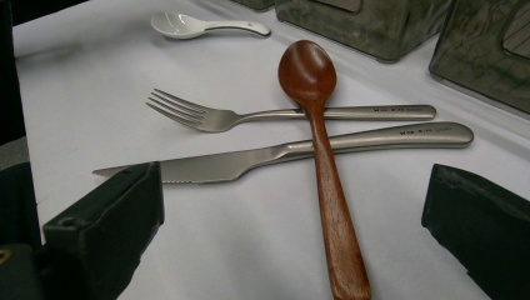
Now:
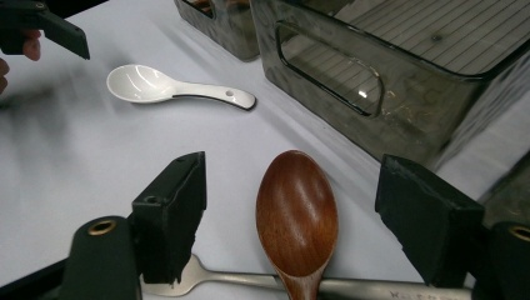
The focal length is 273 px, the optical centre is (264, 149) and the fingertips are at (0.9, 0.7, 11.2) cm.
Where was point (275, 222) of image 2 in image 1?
[292, 72]
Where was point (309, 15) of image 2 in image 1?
out of view
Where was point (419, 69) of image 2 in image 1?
out of view
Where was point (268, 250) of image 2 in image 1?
[286, 90]
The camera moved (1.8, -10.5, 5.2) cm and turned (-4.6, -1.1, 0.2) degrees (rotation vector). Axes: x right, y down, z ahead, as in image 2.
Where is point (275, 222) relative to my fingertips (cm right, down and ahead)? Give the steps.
Match in image 1: (292, 72)
Lens distortion: small
Corrected for the turn = (292, 72) rotated by (4.6, 1.1, -0.2) degrees = (298, 47)
Disparity in y = 47 − 222 = -175 px
Pixels from centre = 47 − 149 = -102 px
Depth = (focal length × move down − pixels from centre × move ahead) ÷ disparity = (273 × (-10.5) − (-102) × 5.2) ÷ (-175) = (-2866.5 − (-530.4)) ÷ (-175) = -2336.1 ÷ (-175) = 13.3 cm
Right of the camera = (x − centre x) × depth ÷ focal length = (275 − 264) × 13.3 ÷ 273 = 0.5 cm
Down from the camera = (y − centre y) × depth ÷ focal length = (222 − 149) × 13.3 ÷ 273 = 3.6 cm
Offset = (right, down, depth) − fingertips = (0.5, 3.6, 13.3) − (0.9, 0.7, 11.2) = (-0.4, 2.9, 2.1) cm
Between the fingers? no
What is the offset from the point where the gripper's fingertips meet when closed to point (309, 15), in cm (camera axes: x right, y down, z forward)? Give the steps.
Match in image 1: out of view, so can't triangulate
Depth by eye ≈ 13.8 cm
Right of the camera = (x − centre x) × depth ÷ focal length = (309 − 264) × 13.8 ÷ 273 = 2.3 cm
Down from the camera = (y − centre y) × depth ÷ focal length = (15 − 149) × 13.8 ÷ 273 = -6.8 cm
Offset = (right, down, depth) − fingertips = (2.3, -6.8, 13.8) − (0.9, 0.7, 11.2) = (1.4, -7.5, 2.6) cm
Between the fingers? no
